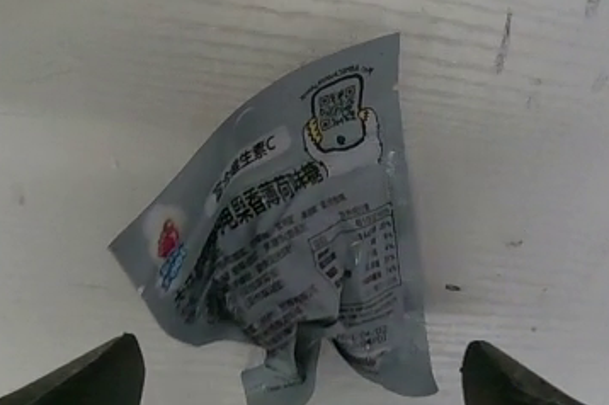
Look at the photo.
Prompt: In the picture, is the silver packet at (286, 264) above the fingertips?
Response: Yes.

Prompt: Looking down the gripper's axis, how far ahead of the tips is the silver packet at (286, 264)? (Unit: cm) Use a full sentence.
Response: In the pointing direction, the distance still to close between the jaws and the silver packet at (286, 264) is 3 cm.

